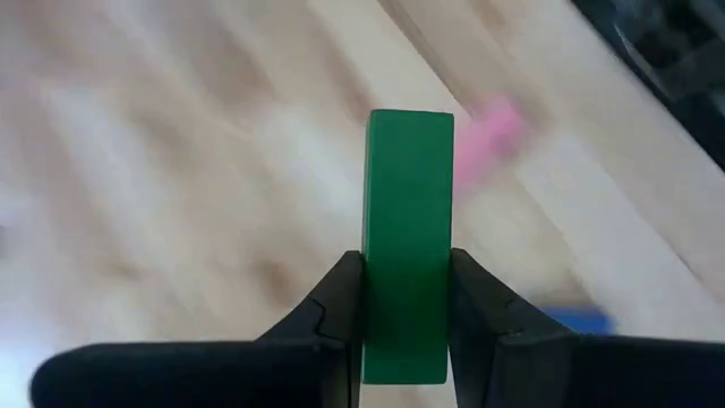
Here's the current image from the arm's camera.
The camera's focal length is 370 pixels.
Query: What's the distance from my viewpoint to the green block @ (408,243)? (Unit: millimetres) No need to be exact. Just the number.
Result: 97
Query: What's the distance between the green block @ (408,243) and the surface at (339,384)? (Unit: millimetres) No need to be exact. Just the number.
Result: 44
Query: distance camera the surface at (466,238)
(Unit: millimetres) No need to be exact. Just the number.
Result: 221
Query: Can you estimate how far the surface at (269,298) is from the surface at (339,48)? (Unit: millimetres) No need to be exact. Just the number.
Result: 170
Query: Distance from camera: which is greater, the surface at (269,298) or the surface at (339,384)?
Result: surface at (269,298)
